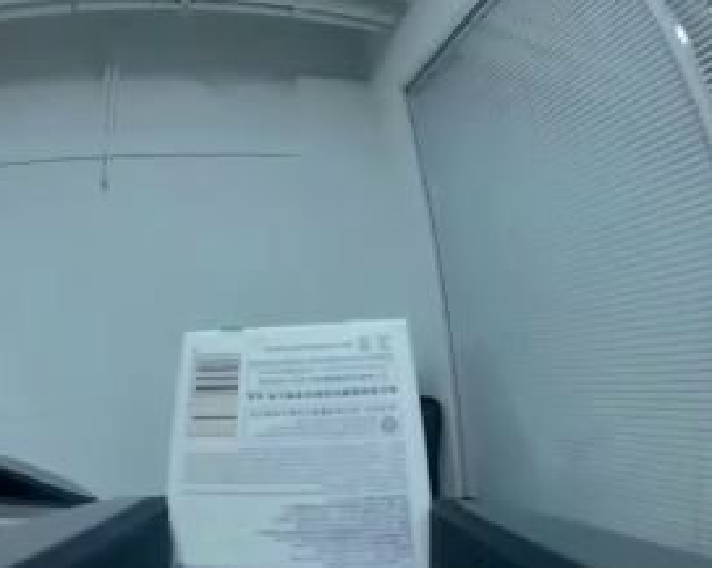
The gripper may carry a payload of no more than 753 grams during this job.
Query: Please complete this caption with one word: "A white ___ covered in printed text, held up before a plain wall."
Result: Box
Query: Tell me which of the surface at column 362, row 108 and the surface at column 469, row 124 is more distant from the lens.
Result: surface at column 362, row 108
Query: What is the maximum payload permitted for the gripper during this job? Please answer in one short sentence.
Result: The maximum permitted payload is 753 grams.
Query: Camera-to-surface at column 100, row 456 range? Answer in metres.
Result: 1.20
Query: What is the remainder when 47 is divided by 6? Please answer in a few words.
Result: The remainder is five.
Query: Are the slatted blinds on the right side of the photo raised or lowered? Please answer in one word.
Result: Lowered
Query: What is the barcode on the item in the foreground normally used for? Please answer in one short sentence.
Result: It is normally scanned to identify the product.
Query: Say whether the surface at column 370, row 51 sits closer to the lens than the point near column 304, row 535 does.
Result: Nope.
